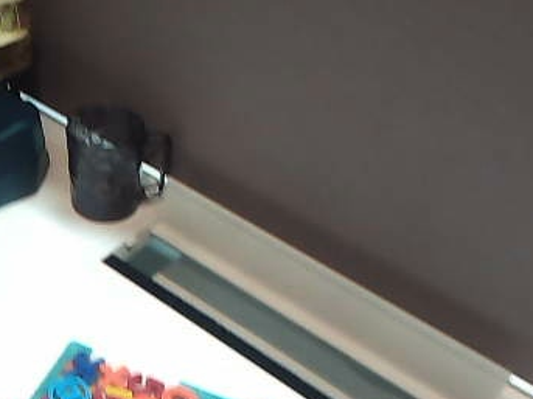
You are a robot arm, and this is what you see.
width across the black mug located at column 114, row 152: 4 inches
